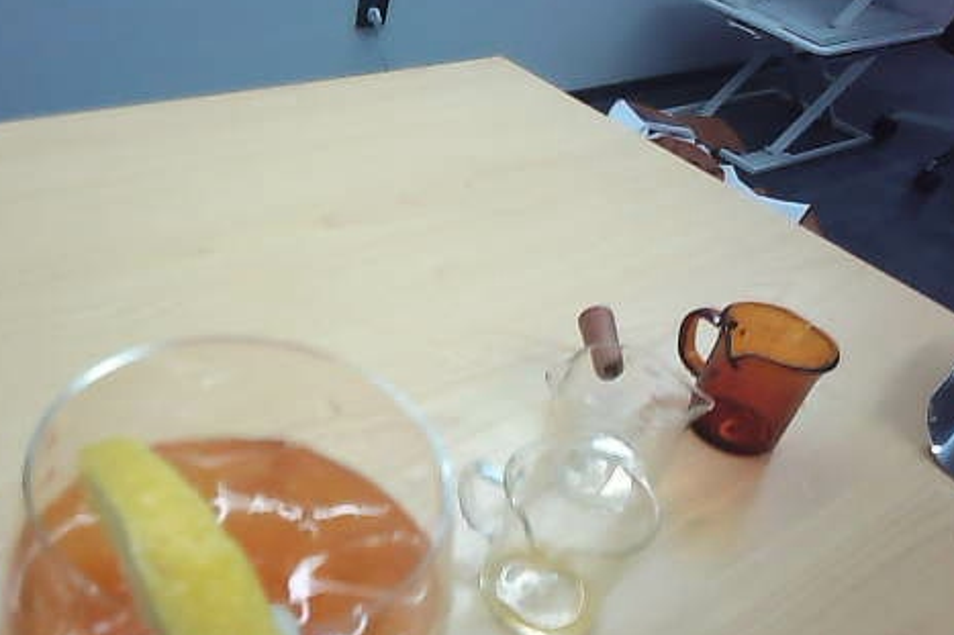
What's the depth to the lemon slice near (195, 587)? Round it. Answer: 8 centimetres
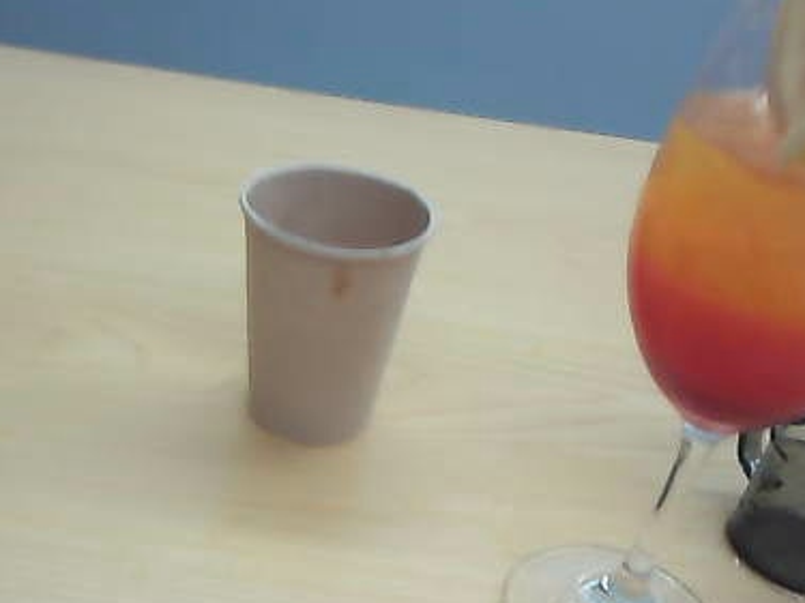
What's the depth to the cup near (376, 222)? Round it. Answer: 39 centimetres
